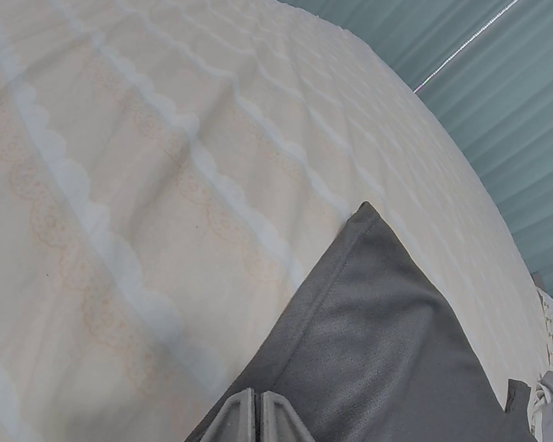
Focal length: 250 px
- range offset pixel column 250, row 80 behind pixel column 121, row 153: 116 mm
- estimated depth of pixel column 374, row 342: 134 mm
- pixel column 317, row 121-pixel column 128, row 159 closer to camera: pixel column 128, row 159
